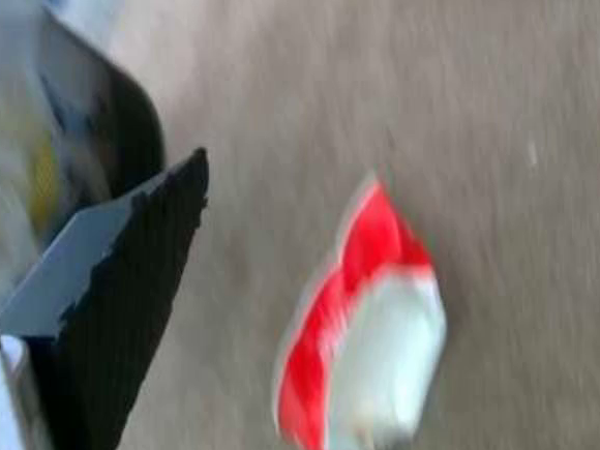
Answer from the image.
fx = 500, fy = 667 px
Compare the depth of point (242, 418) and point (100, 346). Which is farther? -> The more distant is point (242, 418).
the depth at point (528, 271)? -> It's about 286 mm away.
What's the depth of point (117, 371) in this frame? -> The depth is 90 mm.
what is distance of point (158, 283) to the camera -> It's roughly 105 mm from the lens.
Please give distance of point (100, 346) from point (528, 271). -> Straight line: 261 mm.
